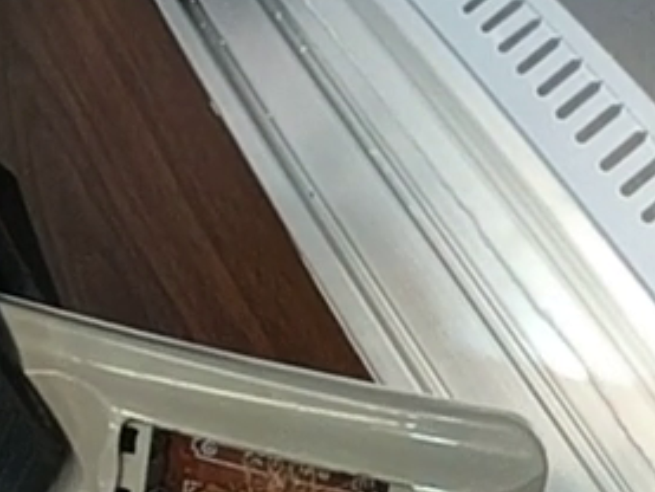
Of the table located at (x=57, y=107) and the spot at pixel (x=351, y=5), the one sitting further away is the table located at (x=57, y=107).
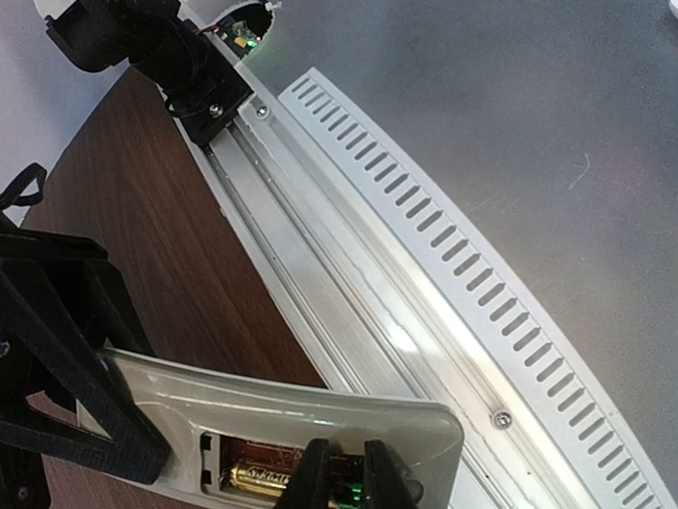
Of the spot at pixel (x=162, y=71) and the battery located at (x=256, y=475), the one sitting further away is the spot at pixel (x=162, y=71).
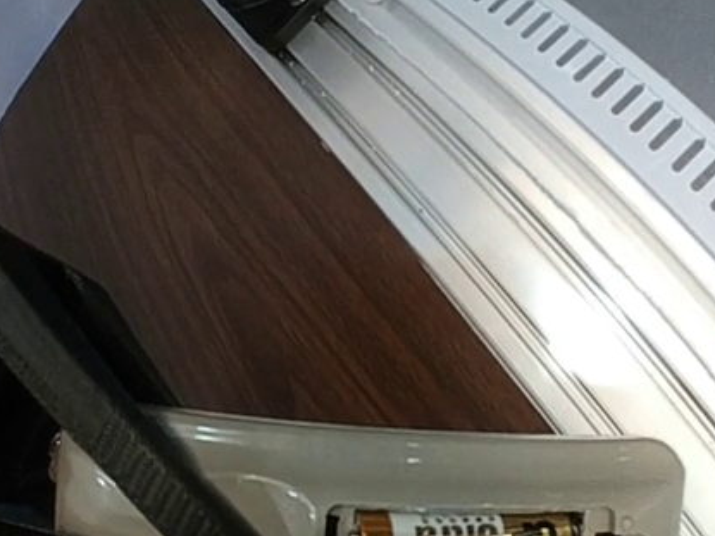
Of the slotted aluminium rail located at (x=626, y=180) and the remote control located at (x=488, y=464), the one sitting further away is the slotted aluminium rail.
